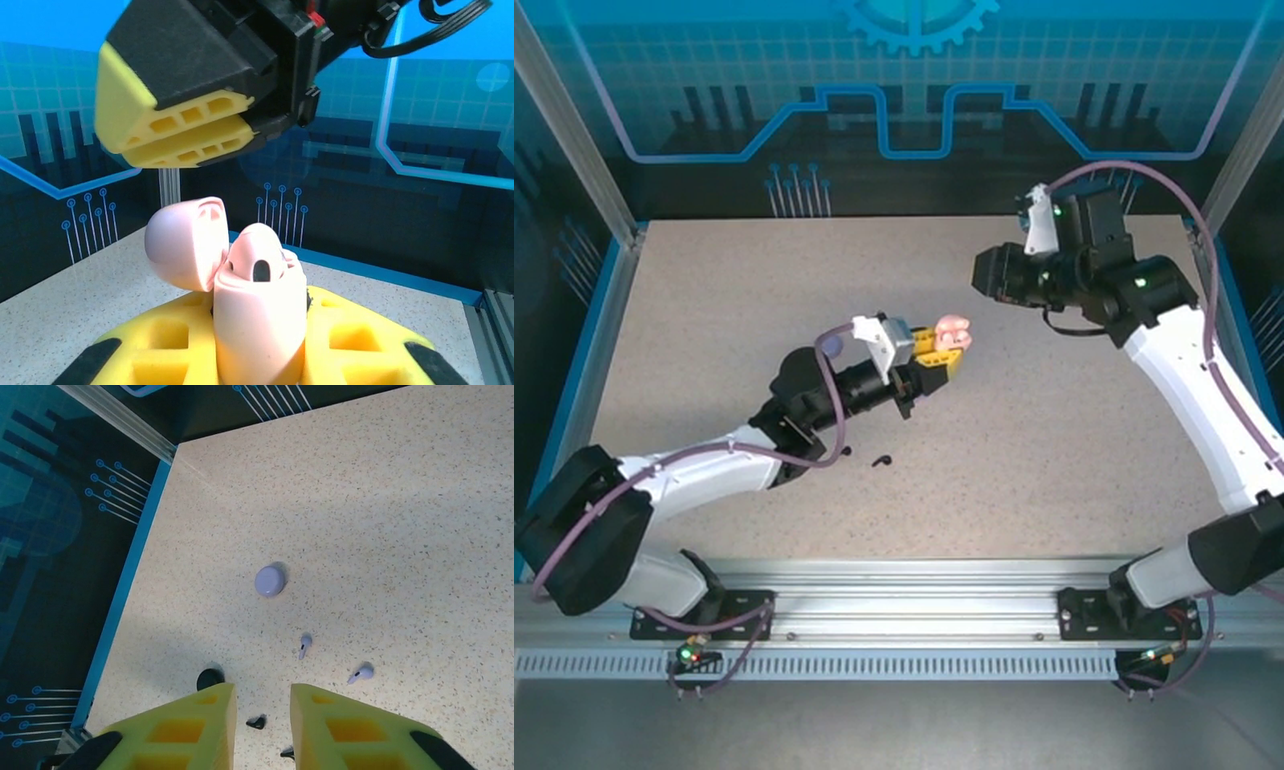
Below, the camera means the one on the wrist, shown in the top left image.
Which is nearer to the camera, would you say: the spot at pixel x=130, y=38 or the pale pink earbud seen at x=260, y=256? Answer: Between the spot at pixel x=130, y=38 and the pale pink earbud seen at x=260, y=256, the lens is nearest to the pale pink earbud seen at x=260, y=256.
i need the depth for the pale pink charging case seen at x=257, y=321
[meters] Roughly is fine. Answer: The pale pink charging case seen at x=257, y=321 appears at a camera distance of 0.06 meters.
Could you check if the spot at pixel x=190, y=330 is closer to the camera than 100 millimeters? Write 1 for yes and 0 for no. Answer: 1
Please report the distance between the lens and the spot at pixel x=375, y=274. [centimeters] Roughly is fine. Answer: Looking through the camera, the spot at pixel x=375, y=274 is about 64 centimeters away.
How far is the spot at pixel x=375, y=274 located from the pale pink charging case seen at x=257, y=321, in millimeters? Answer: The real-world distance between the spot at pixel x=375, y=274 and the pale pink charging case seen at x=257, y=321 is approximately 638 millimeters.
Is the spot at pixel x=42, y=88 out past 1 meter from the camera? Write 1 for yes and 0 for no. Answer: 0
